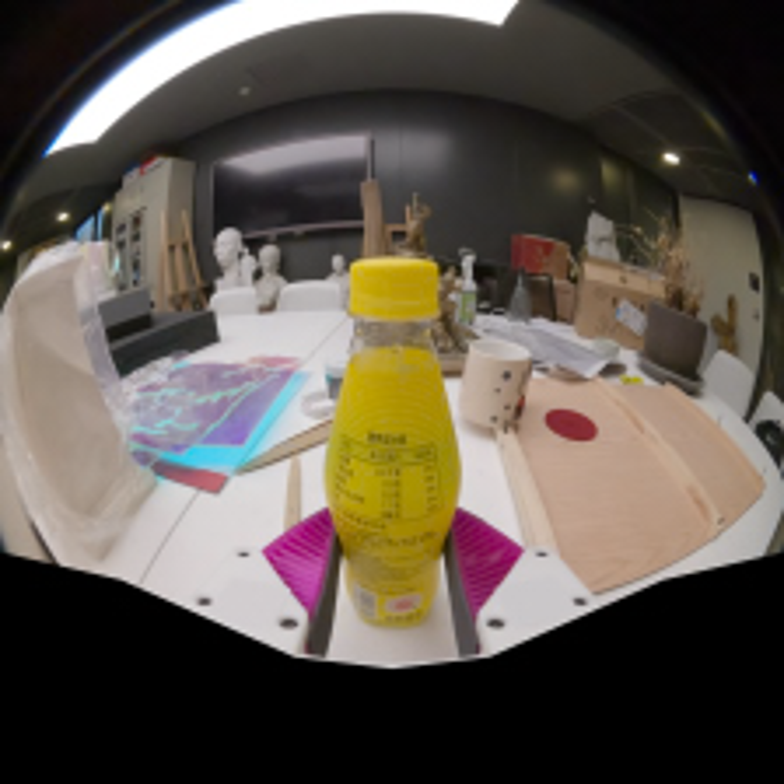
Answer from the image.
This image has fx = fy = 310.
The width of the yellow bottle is 4.5 centimetres.
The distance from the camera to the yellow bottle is 10.1 centimetres.
